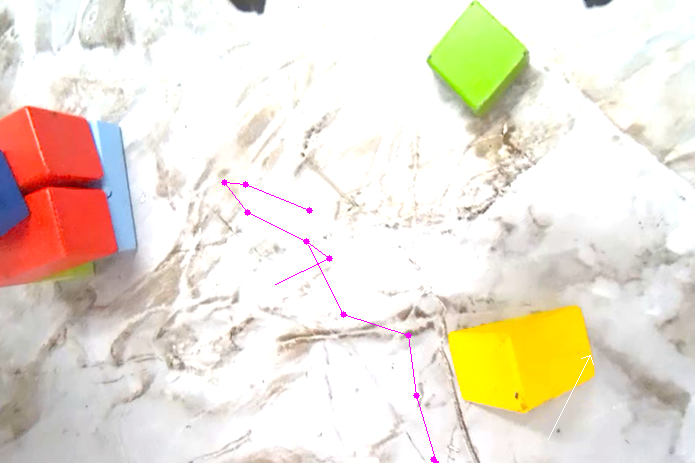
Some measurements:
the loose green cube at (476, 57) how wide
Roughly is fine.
3 cm.
